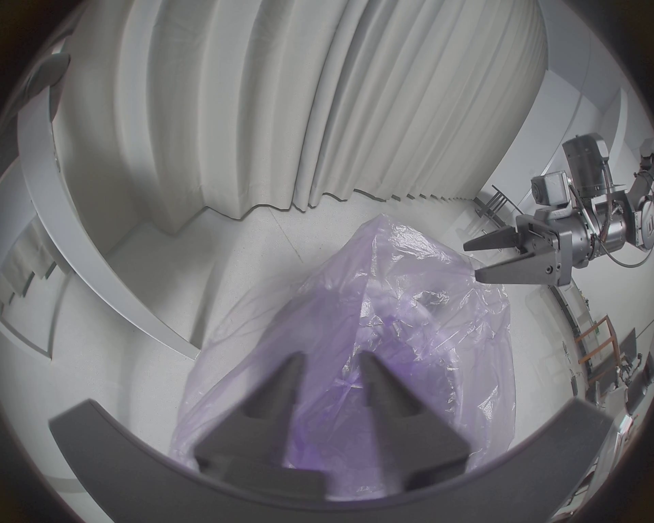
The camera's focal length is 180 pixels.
Judging by eye, the surface at (x=317, y=244) is fifty-eight centimetres from the camera.
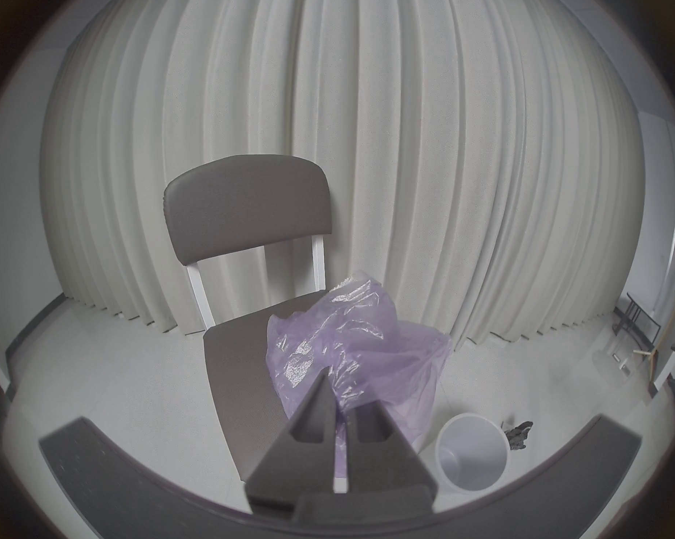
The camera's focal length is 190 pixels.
Judging by eye, the surface at (x=205, y=309) is thirty-nine centimetres from the camera.
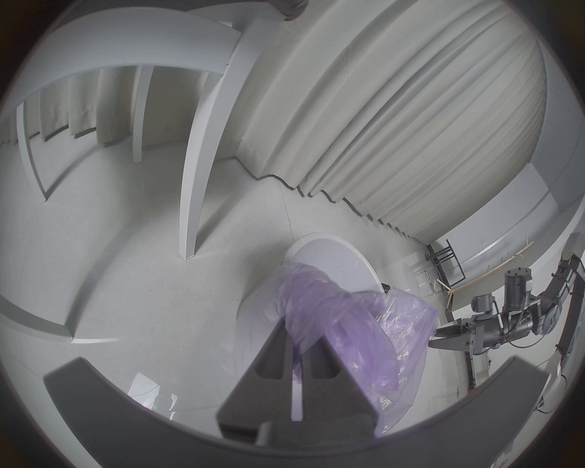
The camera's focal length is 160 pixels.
Judging by eye, the surface at (x=267, y=208) is fifty-seven centimetres from the camera.
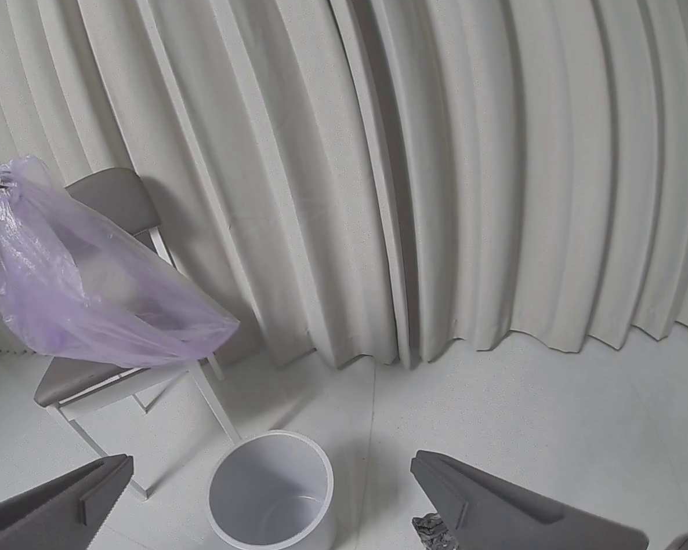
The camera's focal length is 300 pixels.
Judging by eye, the surface at (x=455, y=487) is seven centimetres from the camera.
